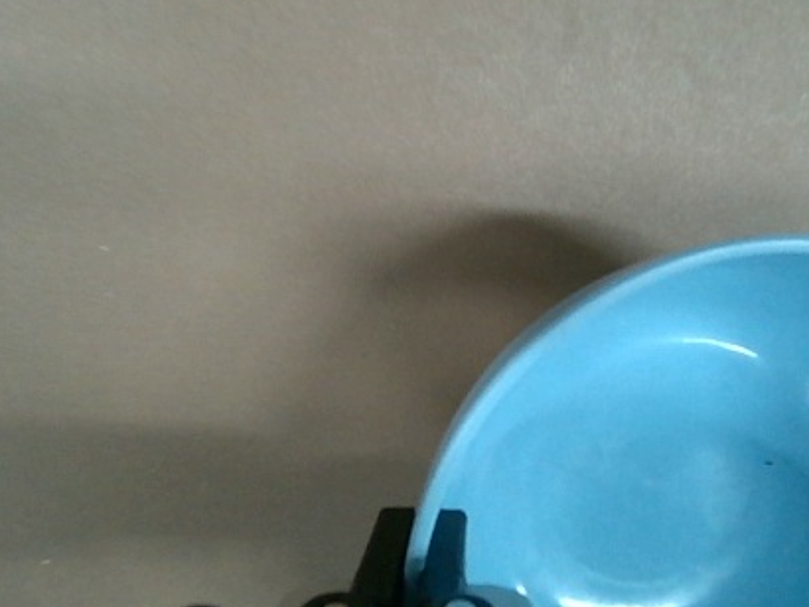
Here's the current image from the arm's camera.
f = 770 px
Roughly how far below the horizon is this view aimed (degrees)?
74
